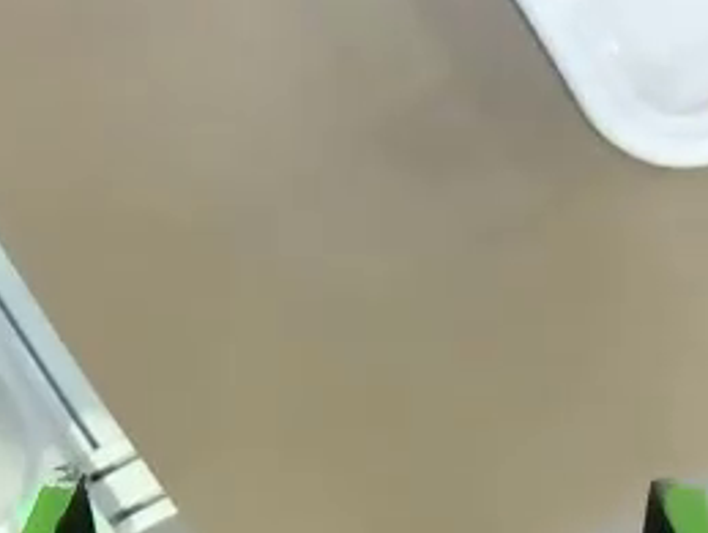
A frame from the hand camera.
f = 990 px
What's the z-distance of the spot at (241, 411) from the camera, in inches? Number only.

16.7

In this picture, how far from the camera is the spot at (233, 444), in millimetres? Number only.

426

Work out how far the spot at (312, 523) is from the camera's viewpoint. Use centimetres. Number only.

43.1

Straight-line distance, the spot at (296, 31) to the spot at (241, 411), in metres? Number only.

0.162

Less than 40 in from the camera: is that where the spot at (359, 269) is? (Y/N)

Y

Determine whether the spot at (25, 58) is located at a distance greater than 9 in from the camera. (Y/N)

Y

